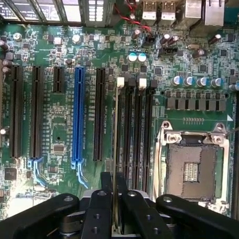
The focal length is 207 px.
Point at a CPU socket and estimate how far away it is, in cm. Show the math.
Location: (191, 168)
Edges: (153, 165), (228, 168)
Span in the image = sqrt((228 - 153)**2 + (168 - 165)**2) = 75 px
Actual span ~ 7.8 cm
Distance = focal length * actual span / span in the image = 207 * 7.8 / 75 = 21.5 cm
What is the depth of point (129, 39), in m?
0.207
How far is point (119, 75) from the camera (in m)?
0.208
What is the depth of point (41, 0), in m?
0.163
